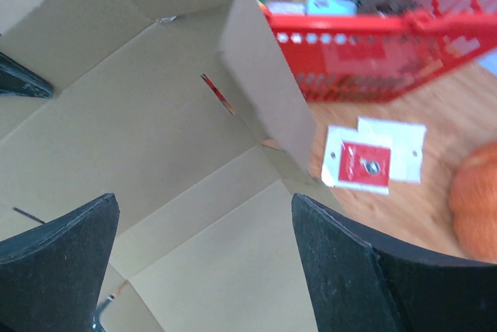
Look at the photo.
Which way must you shift to be aligned with the box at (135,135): left or right? left
Which way is the pumpkin from the gripper, left or right? right
Distance the end effector must still advance to draw level with the box? 4.9 inches
tcp to the pumpkin along the approach axis, how far 5.3 inches
